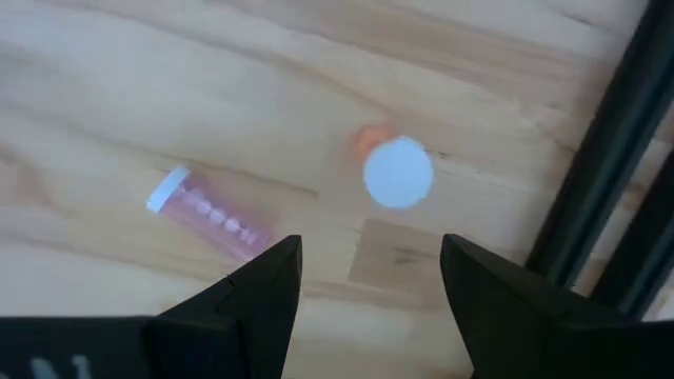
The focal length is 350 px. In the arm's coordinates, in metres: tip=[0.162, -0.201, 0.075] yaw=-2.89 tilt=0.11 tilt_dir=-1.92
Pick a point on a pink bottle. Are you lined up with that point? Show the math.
Pink bottle: at (209, 214)
Spot straight below the gripper: (350, 183)
Offset right in the picture ≈ -0.081 m
Offset up in the picture ≈ -0.017 m
Picture right, in the arm's axes = (cos(yaw), sin(yaw)) = (cos(-2.89), sin(-2.89)) = (-0.969, -0.249)
Picture up, in the arm's axes = (-sin(yaw), cos(yaw)) = (0.249, -0.969)
Move = offset right * picture right + offset up * picture up = -0.081 * (-0.969, -0.249) + (-0.017) * (0.249, -0.969) = (0.074, 0.037) m
New position = tip + move = (0.162, -0.201) + (0.074, 0.037) = (0.236, -0.164) m
Distance to move = sqrt(0.074^2 + 0.037^2) = 0.083 m
Lined up (within 0.02 m)? 0.083 >= 0.02, so no
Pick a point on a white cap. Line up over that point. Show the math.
White cap: at (397, 171)
Spot straight below the gripper: (350, 183)
Offset right in the picture ≈ 0.011 m
Offset up in the picture ≈ 0.020 m
Picture right, in the arm's axes = (cos(yaw), sin(yaw)) = (cos(-2.89), sin(-2.89)) = (-0.969, -0.249)
Picture up, in the arm's axes = (-sin(yaw), cos(yaw)) = (0.249, -0.969)
Move = offset right * picture right + offset up * picture up = 0.011 * (-0.969, -0.249) + 0.020 * (0.249, -0.969) = (-0.006, -0.022) m
New position = tip + move = (0.162, -0.201) + (-0.006, -0.022) = (0.156, -0.223) m
Distance to move = sqrt((-0.006)^2 + (-0.022)^2) = 0.023 m
Lined up before the move (within 0.02 m)? 0.023 >= 0.02, so no
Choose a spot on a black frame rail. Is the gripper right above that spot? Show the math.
Black frame rail: at (606, 138)
Spot straight below the gripper: (350, 183)
Offset right in the picture ≈ 0.133 m
Offset up in the picture ≈ 0.027 m
Picture right, in the arm's axes = (cos(yaw), sin(yaw)) = (cos(-2.89), sin(-2.89)) = (-0.969, -0.249)
Picture up, in the arm's axes = (-sin(yaw), cos(yaw)) = (0.249, -0.969)
Move = offset right * picture right + offset up * picture up = 0.133 * (-0.969, -0.249) + 0.027 * (0.249, -0.969) = (-0.122, -0.059) m
New position = tip + move = (0.162, -0.201) + (-0.122, -0.059) = (0.040, -0.260) m
Distance to move = sqrt((-0.122)^2 + (-0.059)^2) = 0.136 m
Lined up (within 0.02 m)? 0.136 >= 0.02, so no
